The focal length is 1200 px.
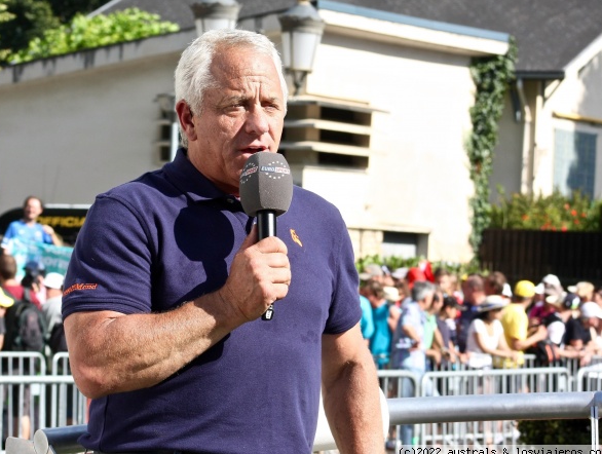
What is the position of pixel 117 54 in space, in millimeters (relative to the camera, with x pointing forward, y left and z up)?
(22450, 3417, 3207)

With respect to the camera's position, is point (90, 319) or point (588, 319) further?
point (588, 319)

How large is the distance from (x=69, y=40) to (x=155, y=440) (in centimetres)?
2808

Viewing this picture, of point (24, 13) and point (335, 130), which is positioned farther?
point (24, 13)

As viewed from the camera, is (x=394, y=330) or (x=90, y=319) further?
(x=394, y=330)

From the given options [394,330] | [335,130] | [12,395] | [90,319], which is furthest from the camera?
[335,130]

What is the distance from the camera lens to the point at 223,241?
3307mm

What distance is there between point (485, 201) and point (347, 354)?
792 inches

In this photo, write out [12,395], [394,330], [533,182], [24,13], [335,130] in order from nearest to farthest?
[12,395]
[394,330]
[335,130]
[533,182]
[24,13]

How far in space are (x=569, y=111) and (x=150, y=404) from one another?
2416 cm

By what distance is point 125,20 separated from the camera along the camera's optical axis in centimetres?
3001

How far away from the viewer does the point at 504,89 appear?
23295 mm

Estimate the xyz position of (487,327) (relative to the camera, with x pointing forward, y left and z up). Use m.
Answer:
(12.36, -1.91, -1.03)

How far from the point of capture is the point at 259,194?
311 centimetres

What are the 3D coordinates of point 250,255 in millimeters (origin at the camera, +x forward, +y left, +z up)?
(3010, 127, -71)

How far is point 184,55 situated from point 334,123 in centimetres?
1647

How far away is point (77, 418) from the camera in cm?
901

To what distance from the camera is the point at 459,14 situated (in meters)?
27.1

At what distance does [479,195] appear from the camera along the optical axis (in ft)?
76.7

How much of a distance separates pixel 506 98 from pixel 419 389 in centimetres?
1650

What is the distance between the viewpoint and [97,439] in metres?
3.29

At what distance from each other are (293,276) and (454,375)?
6.69 m

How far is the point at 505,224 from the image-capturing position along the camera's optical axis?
2372 centimetres
